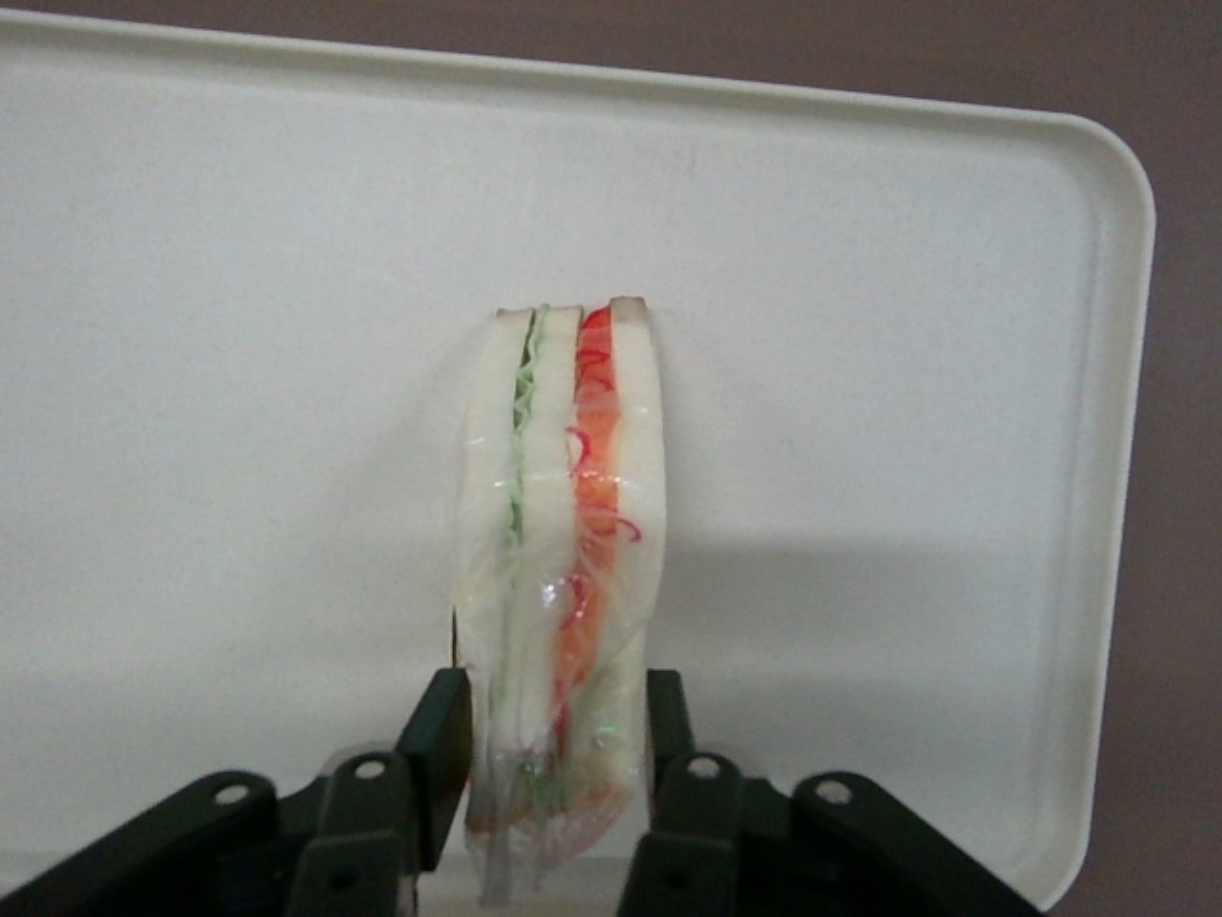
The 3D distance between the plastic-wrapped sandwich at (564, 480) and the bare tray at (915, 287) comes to 146 mm.
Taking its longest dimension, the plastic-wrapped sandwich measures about 134 mm.
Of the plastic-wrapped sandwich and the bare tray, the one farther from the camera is the bare tray.
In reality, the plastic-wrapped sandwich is 42 mm wide.
